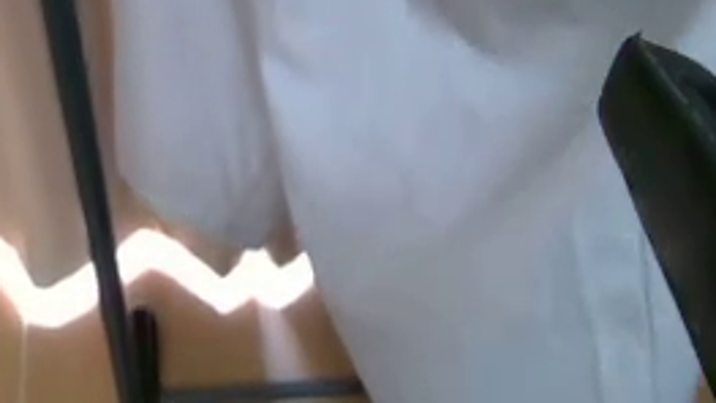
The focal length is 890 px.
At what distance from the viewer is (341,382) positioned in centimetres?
95.3

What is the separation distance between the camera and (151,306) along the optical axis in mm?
990

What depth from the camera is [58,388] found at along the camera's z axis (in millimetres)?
921

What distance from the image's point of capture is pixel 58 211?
0.891 meters

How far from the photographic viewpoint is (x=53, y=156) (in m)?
0.836

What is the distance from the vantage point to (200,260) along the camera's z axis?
0.988 meters
